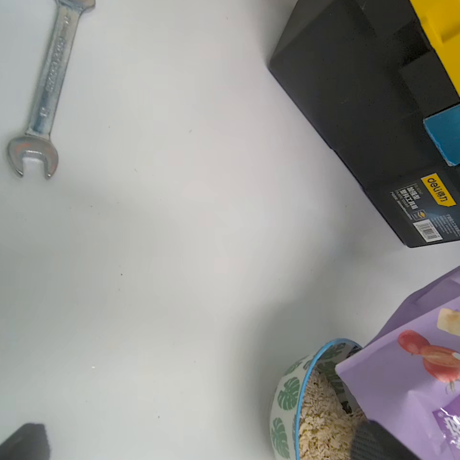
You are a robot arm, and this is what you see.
[request] A hand reaching in from which edge of the photo is more likely to knock the boxy plastic toolbox at x=401, y=39, left or right?
(1) right
(2) left
[reply] 1
[request] Would swinging the camera left bring the boxy plastic toolbox at x=401, y=39 closer to the middle of the image?
(1) no
(2) yes
[reply] 1
